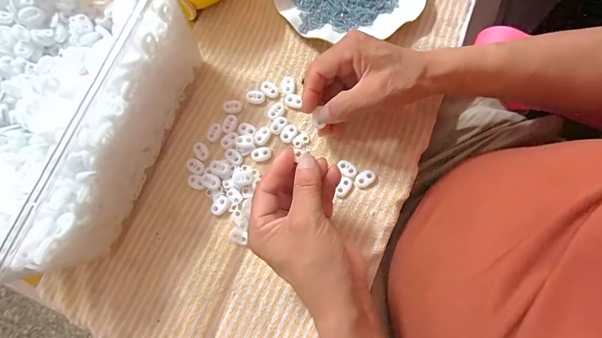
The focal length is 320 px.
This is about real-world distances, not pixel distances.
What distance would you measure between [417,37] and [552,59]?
143 millimetres

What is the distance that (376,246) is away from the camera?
0.32 meters

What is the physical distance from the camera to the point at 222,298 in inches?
12.67

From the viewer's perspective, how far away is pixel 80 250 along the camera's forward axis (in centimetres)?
29.1

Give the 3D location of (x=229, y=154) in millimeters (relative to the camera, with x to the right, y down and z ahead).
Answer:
(-80, -16, 356)

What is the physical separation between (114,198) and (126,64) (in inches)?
5.13

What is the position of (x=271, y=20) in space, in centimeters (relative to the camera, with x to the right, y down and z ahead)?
(-3.8, -18.9, 40.3)

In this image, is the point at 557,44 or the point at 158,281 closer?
the point at 557,44

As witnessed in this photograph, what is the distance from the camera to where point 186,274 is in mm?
333

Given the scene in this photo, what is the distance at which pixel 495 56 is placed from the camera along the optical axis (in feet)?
0.93

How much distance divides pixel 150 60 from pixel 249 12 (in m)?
0.18

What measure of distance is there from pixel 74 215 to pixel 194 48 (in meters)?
0.21

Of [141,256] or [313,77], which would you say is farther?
[141,256]

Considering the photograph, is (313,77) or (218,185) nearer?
(313,77)

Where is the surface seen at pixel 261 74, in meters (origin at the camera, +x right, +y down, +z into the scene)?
(-0.047, -0.115, 0.384)

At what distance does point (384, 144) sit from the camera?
1.133 feet

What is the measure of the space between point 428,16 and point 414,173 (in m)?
0.20

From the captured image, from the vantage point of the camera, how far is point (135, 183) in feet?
1.10

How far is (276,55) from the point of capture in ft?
1.28

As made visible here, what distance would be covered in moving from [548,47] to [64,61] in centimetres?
47.2

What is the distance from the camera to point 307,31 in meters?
0.37
